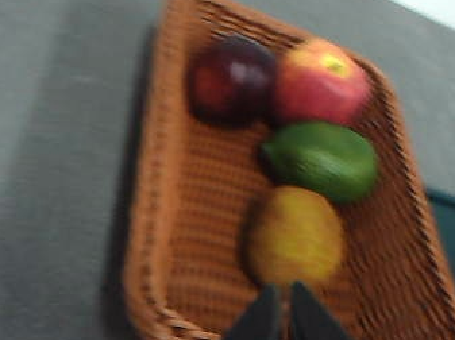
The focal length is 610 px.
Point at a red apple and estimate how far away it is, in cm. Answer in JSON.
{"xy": [319, 81], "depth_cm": 42.7}
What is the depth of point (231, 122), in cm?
43.1
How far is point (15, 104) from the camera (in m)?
0.377
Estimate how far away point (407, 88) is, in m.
0.652
